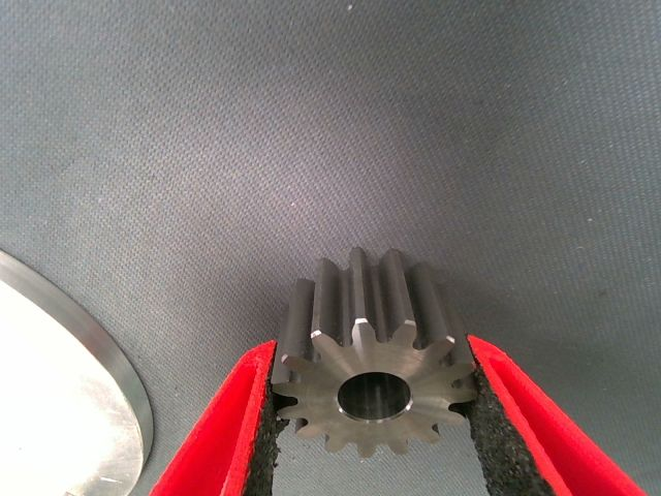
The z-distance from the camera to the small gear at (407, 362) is 7.5 cm.
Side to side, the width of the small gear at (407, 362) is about 4.0 cm.
